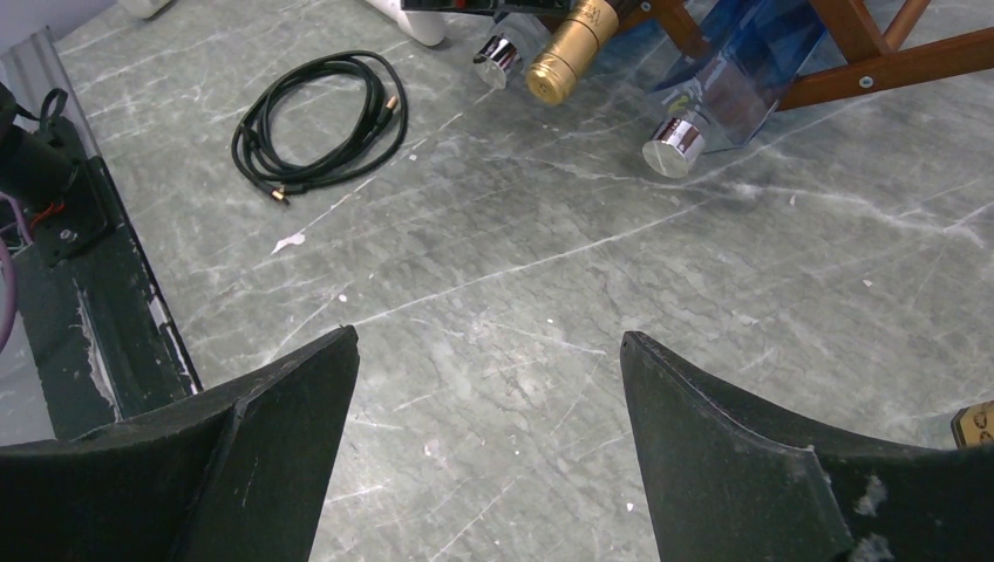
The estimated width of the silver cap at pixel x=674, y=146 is 30 millimetres.
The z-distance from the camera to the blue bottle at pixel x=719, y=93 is 315 millimetres.
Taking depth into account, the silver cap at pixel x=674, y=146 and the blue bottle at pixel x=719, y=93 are 44 millimetres apart.
